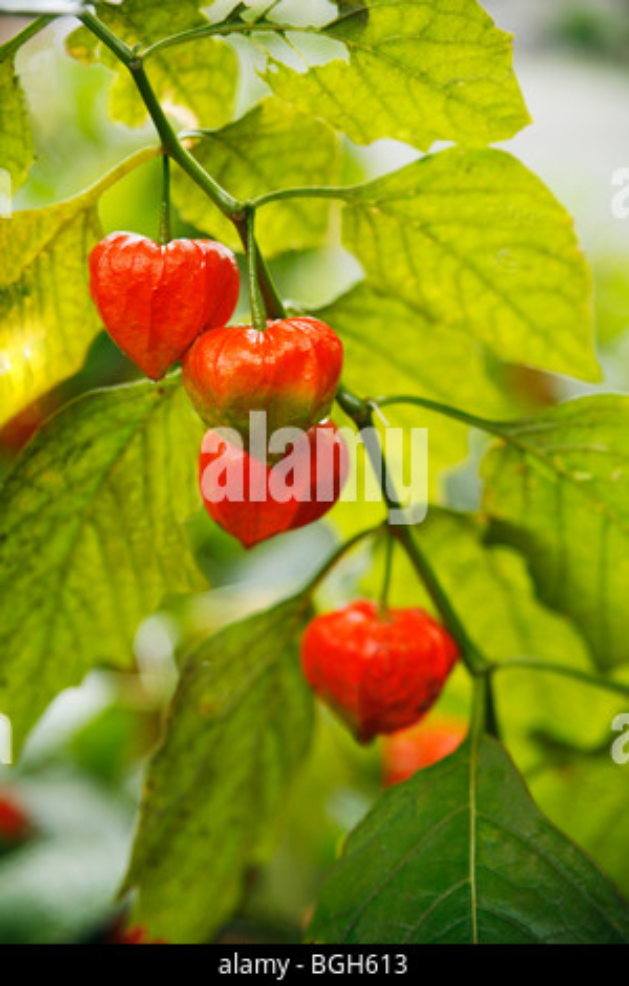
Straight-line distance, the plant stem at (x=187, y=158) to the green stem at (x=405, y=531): 138 mm.
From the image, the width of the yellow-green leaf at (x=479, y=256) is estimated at 53 mm.
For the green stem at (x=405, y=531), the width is 4 mm.
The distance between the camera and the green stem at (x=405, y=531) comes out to 519 mm.
